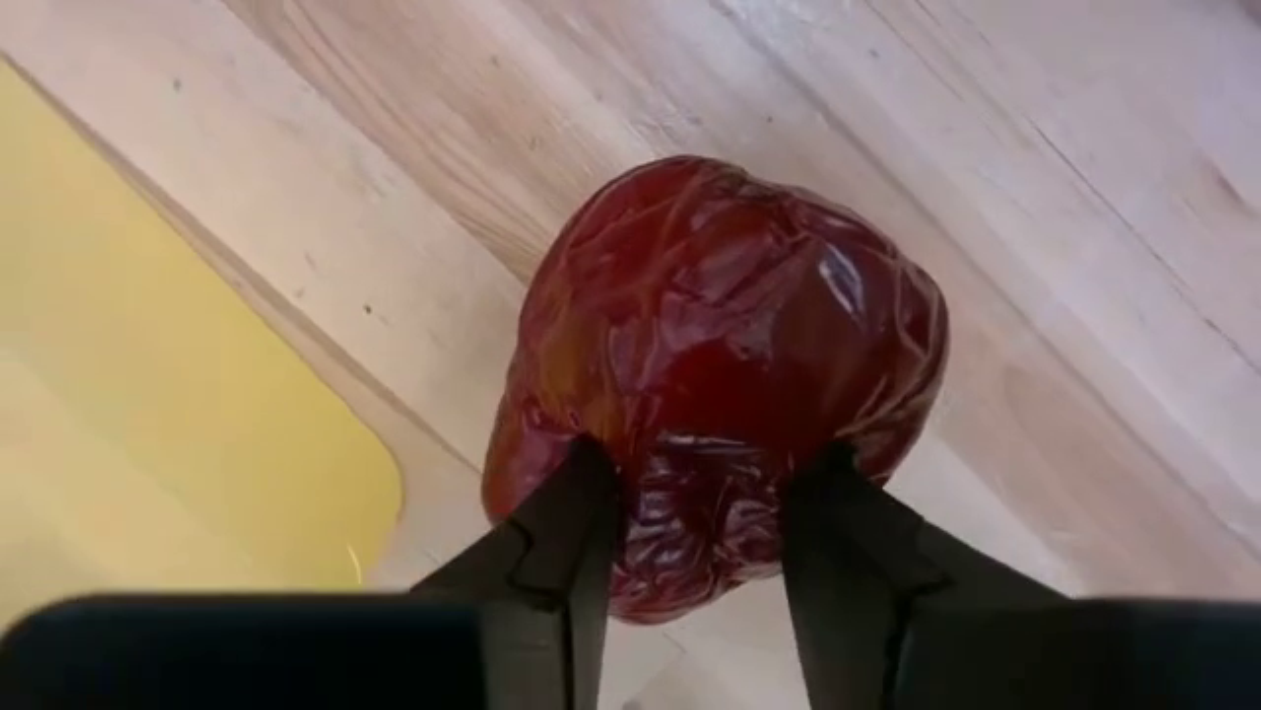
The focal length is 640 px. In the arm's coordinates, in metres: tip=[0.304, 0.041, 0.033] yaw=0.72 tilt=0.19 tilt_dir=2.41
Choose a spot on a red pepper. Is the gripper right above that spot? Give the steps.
Red pepper: at (733, 338)
Going straight down, the gripper lands at: (693, 465)
Error right in the image ≈ 0.004 m
Error up in the image ≈ 0.024 m
Image right, in the arm's axes = (cos(yaw), sin(yaw)) = (cos(0.72), sin(0.72)) = (0.752, 0.659)
Image up, in the arm's axes = (-sin(yaw), cos(yaw)) = (-0.659, 0.752)
Move = error right × image right + error up × image up = 0.004 × (0.752, 0.659) + 0.024 × (-0.659, 0.752) = (-0.013, 0.021) m
New position = tip + move = (0.304, 0.041) + (-0.013, 0.021) = (0.291, 0.062) m
Distance to move = √((-0.013)² + 0.021²) = 0.025 m
Lined up (within 0.02 m)? 0.025 ≥ 0.02, so no
